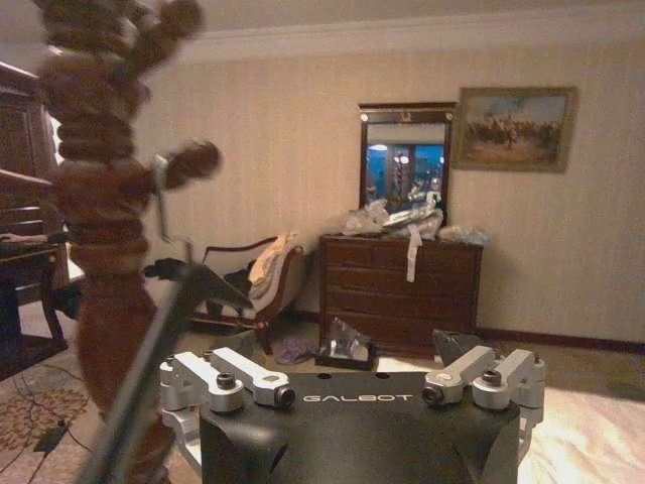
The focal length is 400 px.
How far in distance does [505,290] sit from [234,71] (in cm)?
299.6

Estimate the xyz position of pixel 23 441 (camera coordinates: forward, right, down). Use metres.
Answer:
(2.010, -1.536, 0.992)

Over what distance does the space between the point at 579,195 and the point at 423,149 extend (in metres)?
1.240

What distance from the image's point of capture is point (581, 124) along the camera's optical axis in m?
2.944

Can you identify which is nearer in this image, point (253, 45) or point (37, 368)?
point (37, 368)

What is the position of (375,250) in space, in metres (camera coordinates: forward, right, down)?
(2.955, 0.379, 0.027)

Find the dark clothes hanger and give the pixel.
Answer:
(152,373)

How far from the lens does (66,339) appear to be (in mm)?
3143

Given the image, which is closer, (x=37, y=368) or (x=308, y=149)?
(x=37, y=368)

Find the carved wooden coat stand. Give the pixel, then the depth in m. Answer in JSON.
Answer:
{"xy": [101, 273], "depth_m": 0.375}

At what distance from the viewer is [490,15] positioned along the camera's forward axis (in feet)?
9.661

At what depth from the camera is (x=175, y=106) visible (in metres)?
3.662

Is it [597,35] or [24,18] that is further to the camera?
[24,18]

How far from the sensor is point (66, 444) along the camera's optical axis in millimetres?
2002

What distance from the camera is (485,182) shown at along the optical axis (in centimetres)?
317.0

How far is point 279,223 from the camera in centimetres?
364.3

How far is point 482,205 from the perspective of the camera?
3.209 metres

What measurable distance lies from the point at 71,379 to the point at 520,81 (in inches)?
151.04

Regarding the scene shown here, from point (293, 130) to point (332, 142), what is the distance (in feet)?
1.176
